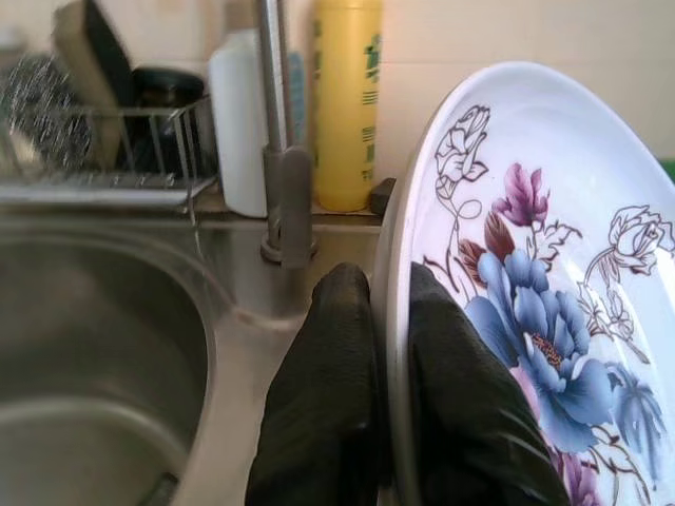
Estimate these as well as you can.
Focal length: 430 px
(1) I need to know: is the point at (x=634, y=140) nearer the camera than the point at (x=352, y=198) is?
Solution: Yes.
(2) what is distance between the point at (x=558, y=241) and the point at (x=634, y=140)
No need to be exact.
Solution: Around 0.05 m.
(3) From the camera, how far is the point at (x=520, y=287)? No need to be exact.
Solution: Around 0.15 m.
